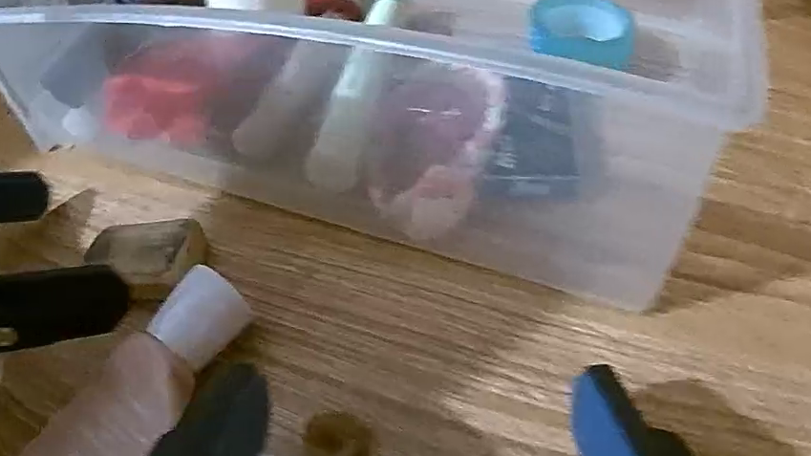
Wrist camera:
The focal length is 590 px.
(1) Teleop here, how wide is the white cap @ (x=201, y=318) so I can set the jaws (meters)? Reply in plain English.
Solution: The width of the white cap @ (x=201, y=318) is 0.020 meters.
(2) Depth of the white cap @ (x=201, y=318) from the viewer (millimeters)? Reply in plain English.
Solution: The white cap @ (x=201, y=318) appears at a camera distance of 141 millimeters.
